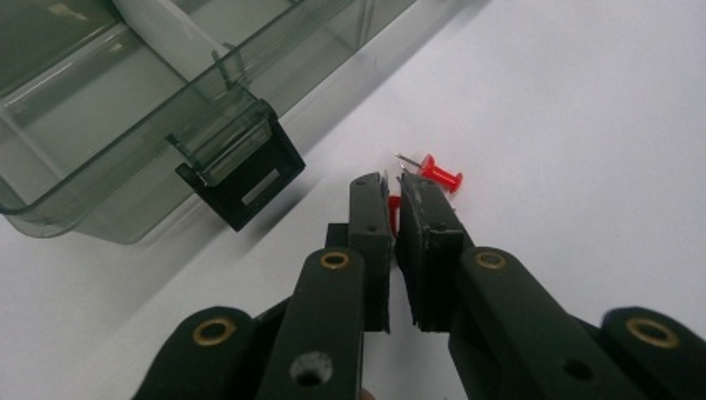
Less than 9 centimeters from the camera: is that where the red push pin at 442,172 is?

No.

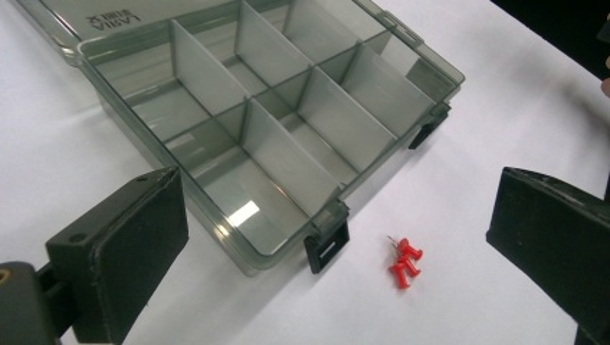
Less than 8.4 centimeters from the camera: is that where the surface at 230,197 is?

No.

